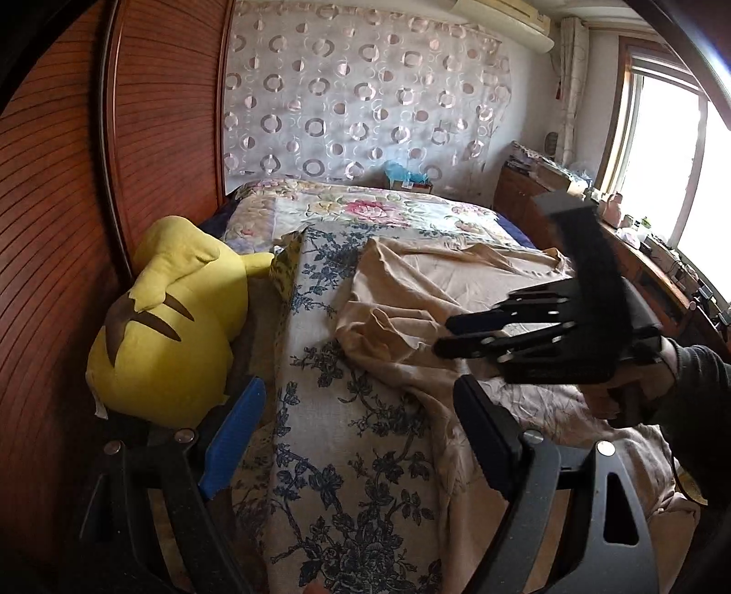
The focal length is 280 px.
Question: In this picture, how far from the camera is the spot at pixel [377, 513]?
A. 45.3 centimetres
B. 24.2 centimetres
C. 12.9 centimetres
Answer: C. 12.9 centimetres

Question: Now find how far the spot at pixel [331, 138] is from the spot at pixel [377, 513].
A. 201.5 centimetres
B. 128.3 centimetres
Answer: A. 201.5 centimetres

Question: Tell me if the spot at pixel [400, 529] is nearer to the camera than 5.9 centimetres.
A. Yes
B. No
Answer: B. No

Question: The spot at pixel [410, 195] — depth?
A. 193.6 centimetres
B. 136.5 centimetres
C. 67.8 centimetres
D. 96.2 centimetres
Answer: B. 136.5 centimetres

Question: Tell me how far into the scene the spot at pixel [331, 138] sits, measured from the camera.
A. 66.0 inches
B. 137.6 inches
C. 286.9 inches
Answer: A. 66.0 inches

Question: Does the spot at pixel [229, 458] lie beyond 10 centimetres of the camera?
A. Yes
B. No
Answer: B. No

